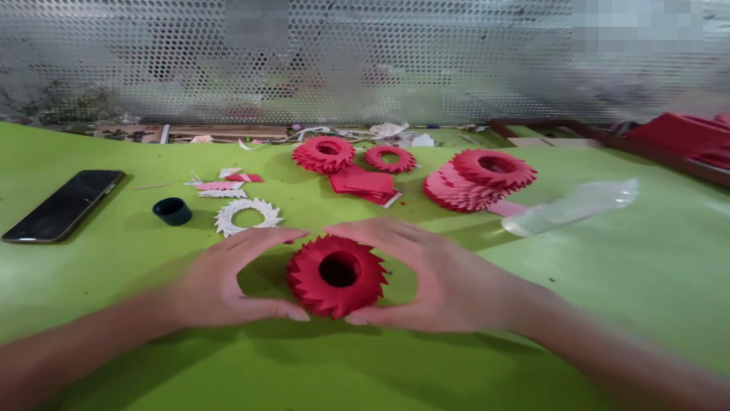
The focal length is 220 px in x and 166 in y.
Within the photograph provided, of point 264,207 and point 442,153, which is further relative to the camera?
point 442,153

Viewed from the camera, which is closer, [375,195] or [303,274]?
[303,274]

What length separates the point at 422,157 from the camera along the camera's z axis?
0.480 metres

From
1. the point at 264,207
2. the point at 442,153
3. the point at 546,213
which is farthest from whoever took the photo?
the point at 442,153

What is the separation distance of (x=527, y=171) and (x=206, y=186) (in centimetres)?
45.9

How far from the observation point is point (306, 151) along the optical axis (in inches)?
13.63

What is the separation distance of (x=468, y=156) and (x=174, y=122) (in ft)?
1.922

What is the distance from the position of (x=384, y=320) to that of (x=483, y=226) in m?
0.264

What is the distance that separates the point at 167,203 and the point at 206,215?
0.187 feet

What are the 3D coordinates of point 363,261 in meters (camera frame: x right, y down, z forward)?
(-0.005, 0.071, 0.230)

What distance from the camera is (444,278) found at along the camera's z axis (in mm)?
194

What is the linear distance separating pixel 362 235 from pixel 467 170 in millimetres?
228

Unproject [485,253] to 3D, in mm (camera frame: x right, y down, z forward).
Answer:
(145, 79, 363)

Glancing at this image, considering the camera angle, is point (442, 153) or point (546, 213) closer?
point (546, 213)

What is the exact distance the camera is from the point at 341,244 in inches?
9.03

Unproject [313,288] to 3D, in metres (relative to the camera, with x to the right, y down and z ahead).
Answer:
(-0.046, 0.094, 0.195)

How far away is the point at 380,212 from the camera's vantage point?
1.188 ft

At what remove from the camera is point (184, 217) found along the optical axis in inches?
9.42

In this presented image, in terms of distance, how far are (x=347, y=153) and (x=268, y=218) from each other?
0.193 meters

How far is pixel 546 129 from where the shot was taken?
0.748m

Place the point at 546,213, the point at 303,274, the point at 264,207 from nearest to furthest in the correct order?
the point at 303,274, the point at 264,207, the point at 546,213

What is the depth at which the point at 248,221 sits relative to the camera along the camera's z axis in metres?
0.283

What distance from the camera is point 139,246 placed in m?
0.206
